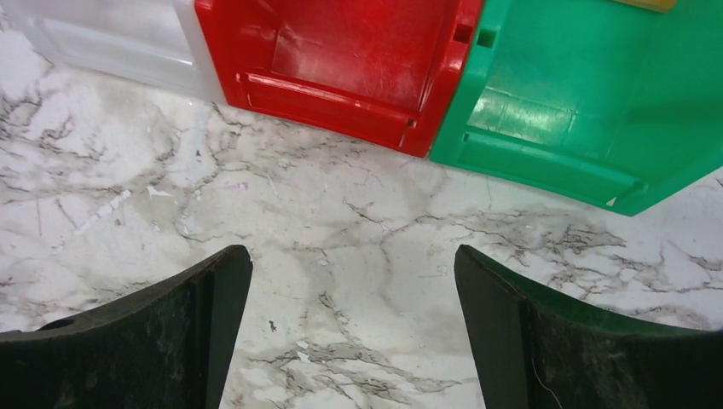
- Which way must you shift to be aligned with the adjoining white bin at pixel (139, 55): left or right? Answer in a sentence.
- To reach the adjoining white bin at pixel (139, 55), the hand has to go left.
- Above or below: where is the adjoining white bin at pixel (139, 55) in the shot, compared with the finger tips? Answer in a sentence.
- The adjoining white bin at pixel (139, 55) appears above the finger tips in the shot.
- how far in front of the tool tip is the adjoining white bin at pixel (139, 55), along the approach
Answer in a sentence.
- Measured along the approach axis, the fingertips are short of the adjoining white bin at pixel (139, 55) by 11.6 cm.
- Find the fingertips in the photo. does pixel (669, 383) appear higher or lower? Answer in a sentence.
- Pixel (669, 383) is lower in the photo.
